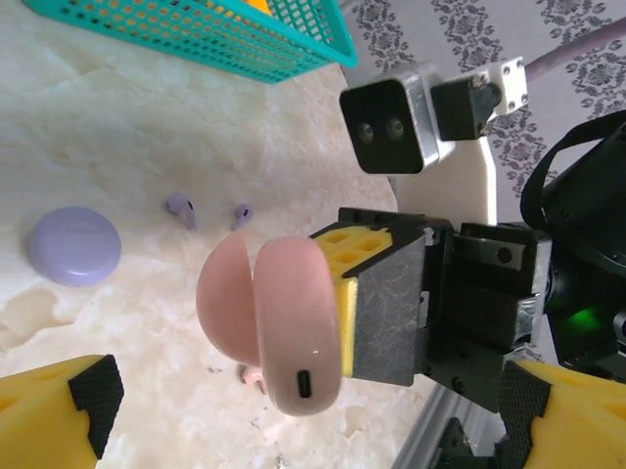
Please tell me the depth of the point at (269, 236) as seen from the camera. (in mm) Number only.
390

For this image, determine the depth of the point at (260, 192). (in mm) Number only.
402

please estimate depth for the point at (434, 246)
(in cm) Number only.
15.5

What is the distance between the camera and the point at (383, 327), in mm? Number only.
134

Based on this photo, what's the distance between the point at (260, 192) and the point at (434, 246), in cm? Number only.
27.1

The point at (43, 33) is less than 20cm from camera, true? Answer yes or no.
No.

